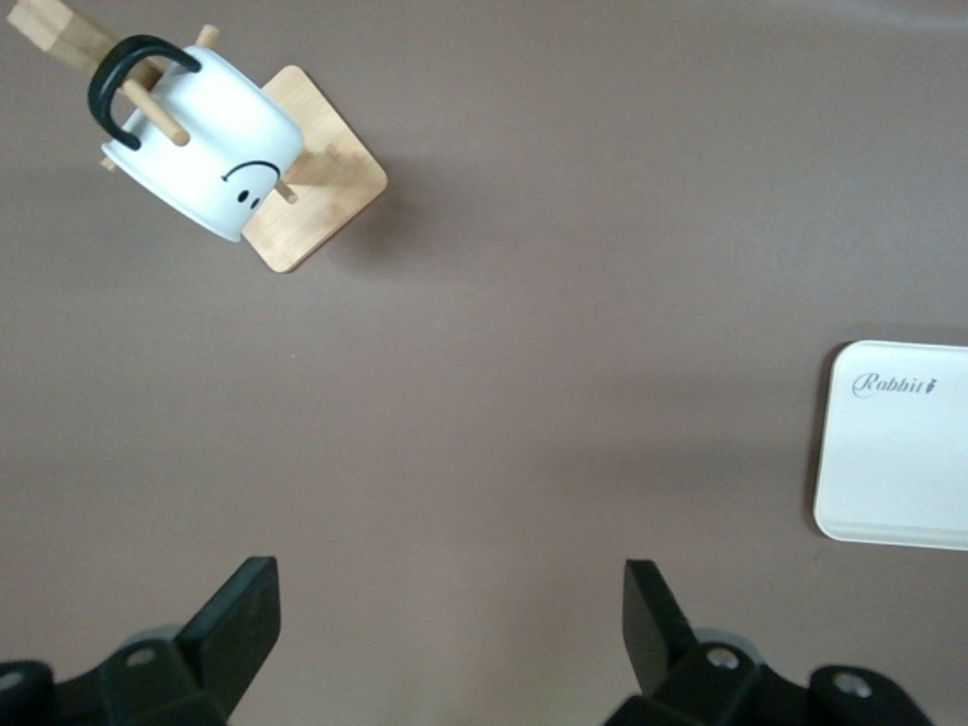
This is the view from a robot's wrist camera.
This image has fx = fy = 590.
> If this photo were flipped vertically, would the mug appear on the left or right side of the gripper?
Left.
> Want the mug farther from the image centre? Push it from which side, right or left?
Right.
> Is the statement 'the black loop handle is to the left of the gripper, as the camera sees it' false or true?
True.
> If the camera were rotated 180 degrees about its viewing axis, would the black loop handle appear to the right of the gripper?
Yes.
